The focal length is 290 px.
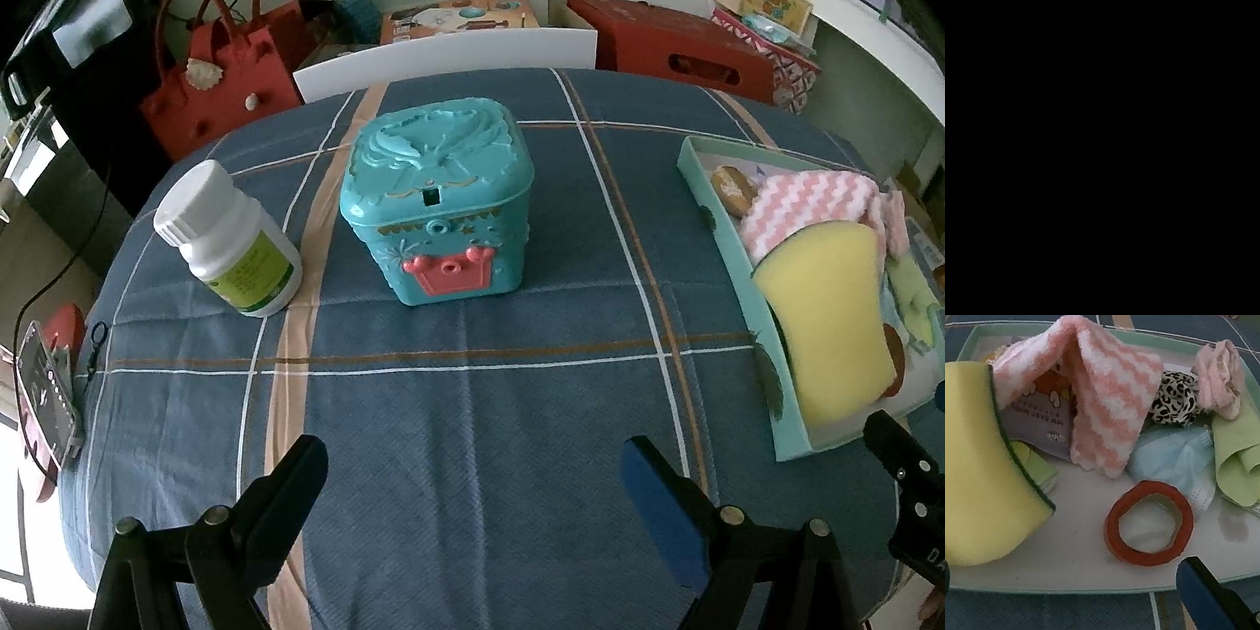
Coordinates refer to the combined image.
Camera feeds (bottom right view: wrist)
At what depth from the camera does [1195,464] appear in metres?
0.203

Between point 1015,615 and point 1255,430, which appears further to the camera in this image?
point 1255,430

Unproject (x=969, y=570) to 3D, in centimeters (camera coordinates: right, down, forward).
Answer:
(-8.0, 6.1, 15.6)

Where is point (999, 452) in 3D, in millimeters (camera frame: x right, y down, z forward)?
(-46, -9, 122)

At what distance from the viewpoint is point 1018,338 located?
0.255 metres

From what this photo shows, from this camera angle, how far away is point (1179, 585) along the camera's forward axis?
107 millimetres

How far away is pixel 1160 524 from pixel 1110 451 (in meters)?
0.063

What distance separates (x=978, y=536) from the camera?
0.123m

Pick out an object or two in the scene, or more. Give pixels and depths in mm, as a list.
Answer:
- yellow sponge (966, 463): 117 mm

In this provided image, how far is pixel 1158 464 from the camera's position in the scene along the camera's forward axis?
0.658 ft

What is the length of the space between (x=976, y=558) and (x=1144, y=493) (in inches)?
4.33

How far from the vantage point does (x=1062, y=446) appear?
0.207m

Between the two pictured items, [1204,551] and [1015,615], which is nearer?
[1015,615]

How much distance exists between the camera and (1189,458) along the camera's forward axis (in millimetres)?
205

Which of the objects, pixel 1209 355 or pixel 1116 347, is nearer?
pixel 1116 347

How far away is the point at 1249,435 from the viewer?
0.679ft

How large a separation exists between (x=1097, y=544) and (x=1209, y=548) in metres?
0.084

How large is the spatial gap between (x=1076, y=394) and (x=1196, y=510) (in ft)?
0.377
